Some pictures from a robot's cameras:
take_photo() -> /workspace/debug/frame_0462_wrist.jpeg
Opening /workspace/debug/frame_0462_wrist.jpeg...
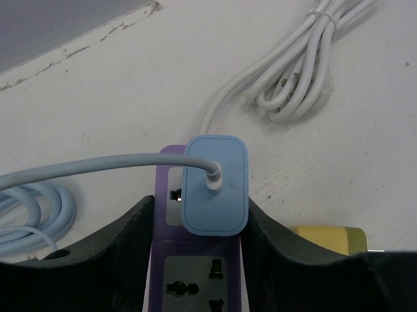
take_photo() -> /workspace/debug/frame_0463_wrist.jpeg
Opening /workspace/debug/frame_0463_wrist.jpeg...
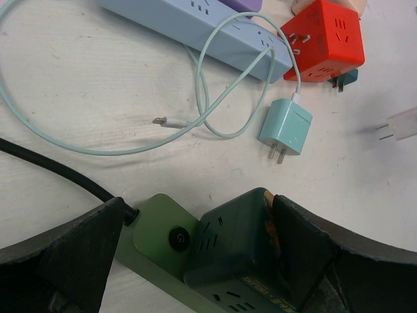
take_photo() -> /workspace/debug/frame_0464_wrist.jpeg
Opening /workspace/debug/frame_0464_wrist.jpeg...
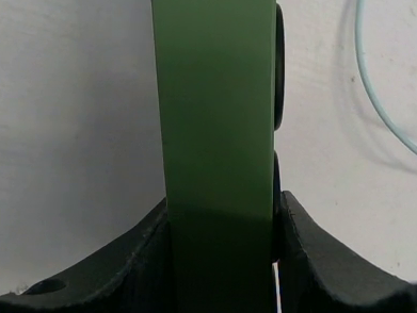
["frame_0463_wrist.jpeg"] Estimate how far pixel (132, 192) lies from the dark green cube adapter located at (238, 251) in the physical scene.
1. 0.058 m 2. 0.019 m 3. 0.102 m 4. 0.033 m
3. 0.102 m
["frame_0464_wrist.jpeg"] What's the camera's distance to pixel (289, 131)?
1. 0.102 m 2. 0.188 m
2. 0.188 m
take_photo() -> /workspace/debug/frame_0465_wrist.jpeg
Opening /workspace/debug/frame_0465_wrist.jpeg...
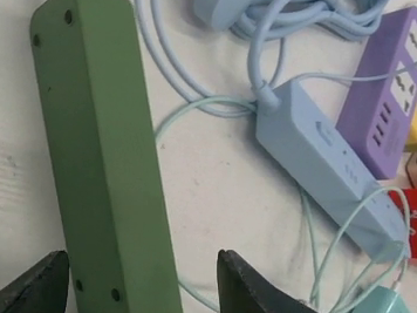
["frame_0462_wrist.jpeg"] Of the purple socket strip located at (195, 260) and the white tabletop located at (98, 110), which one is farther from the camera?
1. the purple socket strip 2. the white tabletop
2. the white tabletop
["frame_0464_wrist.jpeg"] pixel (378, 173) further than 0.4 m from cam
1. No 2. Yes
1. No
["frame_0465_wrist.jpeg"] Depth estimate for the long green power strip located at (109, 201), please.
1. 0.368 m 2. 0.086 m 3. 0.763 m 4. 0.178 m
4. 0.178 m
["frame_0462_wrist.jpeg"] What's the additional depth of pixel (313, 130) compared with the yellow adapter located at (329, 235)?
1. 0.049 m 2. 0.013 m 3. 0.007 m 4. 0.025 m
1. 0.049 m
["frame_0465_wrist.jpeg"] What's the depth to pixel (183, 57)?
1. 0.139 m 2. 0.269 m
2. 0.269 m
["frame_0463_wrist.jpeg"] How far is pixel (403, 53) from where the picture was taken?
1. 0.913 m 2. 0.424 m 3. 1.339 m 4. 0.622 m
2. 0.424 m
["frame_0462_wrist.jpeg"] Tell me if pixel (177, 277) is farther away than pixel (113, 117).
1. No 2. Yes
1. No
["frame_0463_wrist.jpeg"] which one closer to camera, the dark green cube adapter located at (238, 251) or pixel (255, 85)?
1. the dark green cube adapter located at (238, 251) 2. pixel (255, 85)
1. the dark green cube adapter located at (238, 251)
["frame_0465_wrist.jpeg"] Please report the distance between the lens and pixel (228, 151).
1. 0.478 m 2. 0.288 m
2. 0.288 m
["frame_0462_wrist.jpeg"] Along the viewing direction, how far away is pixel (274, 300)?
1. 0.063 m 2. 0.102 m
1. 0.063 m
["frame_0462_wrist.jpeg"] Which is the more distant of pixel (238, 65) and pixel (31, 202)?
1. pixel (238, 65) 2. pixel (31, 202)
1. pixel (238, 65)
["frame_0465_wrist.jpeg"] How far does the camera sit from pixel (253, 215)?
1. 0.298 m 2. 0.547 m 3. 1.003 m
1. 0.298 m
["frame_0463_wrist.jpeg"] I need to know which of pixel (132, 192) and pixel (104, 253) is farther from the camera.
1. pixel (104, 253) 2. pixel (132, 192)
2. pixel (132, 192)
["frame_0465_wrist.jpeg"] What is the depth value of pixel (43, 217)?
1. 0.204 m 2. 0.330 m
1. 0.204 m
